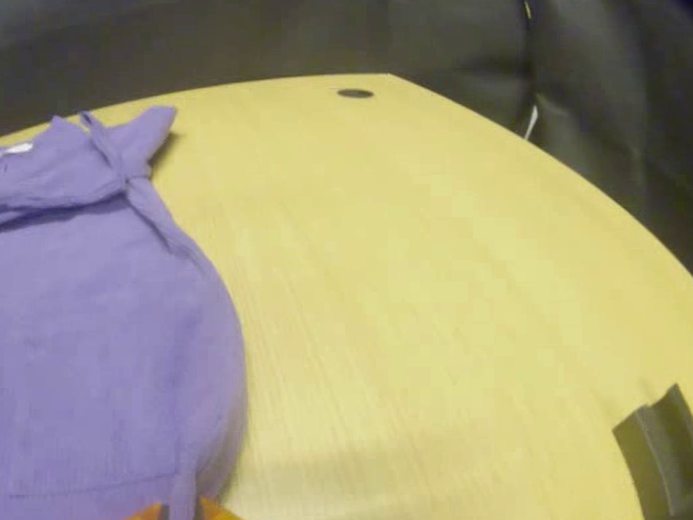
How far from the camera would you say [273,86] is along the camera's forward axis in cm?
60.0

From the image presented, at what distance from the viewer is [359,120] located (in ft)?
1.520

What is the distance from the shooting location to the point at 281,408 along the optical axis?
6.69 inches

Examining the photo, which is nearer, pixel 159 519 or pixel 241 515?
pixel 159 519

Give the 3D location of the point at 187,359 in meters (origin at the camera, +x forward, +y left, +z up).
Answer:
(0.176, 0.070, -0.050)

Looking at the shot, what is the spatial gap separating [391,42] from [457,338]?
645 millimetres

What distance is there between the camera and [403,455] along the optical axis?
15.8cm

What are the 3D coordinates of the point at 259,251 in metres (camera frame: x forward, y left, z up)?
(0.259, 0.053, 0.006)

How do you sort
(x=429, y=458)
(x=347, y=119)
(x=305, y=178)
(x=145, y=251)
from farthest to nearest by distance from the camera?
(x=347, y=119), (x=305, y=178), (x=145, y=251), (x=429, y=458)

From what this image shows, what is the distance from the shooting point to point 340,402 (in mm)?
176

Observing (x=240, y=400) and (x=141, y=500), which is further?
(x=240, y=400)

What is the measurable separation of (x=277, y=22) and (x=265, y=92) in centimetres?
16.0

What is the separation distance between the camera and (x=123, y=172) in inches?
11.20

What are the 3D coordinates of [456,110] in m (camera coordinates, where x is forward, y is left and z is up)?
(0.527, -0.162, 0.221)

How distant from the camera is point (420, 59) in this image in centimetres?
66.8

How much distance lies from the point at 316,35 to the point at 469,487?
2.282 ft

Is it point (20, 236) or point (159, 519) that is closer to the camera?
point (159, 519)

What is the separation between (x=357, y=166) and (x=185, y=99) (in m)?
0.346

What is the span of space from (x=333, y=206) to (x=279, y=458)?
20.5cm

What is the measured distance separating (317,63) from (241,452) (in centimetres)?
67.7

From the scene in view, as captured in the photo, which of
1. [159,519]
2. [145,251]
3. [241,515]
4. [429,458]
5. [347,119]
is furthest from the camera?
[347,119]

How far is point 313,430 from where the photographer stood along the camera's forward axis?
0.163 meters

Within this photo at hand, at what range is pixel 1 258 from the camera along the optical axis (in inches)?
8.73
